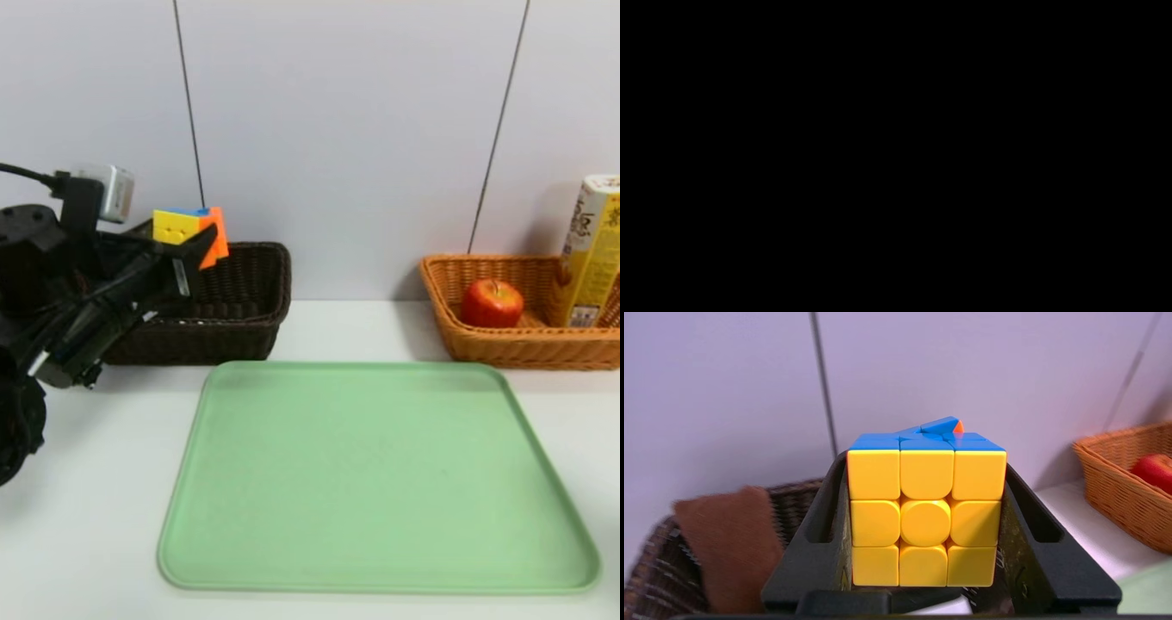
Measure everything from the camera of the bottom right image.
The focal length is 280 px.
Of the two, the puzzle cube @ (926, 517) and the spot at (789, 452), the one nearest the camera is the puzzle cube @ (926, 517).
Compared with the spot at (930, 556), the brown cloth @ (731, 547) is farther from the lens by 92 mm.
Seen from the camera, the spot at (869, 494) lies at a depth of 112 mm.
The camera is separated from the spot at (783, 387) by 240 mm.
Looking at the spot at (982, 325) and the spot at (997, 514), what sits nearer the lens is the spot at (997, 514).
